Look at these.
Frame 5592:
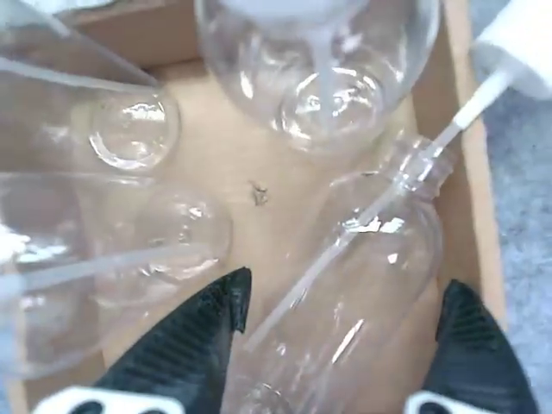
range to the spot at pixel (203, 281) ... 159 millimeters.
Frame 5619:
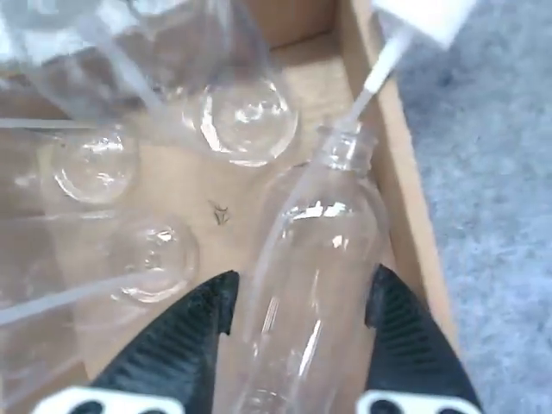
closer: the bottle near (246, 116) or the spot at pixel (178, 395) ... The spot at pixel (178, 395).
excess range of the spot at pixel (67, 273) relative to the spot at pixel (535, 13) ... 34 millimeters.
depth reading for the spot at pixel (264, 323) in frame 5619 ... 146 millimeters.
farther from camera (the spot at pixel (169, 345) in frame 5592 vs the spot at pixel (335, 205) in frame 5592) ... The spot at pixel (335, 205) in frame 5592.
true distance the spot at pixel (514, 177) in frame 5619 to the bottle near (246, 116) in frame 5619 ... 101 millimeters.
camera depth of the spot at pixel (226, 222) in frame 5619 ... 157 millimeters.
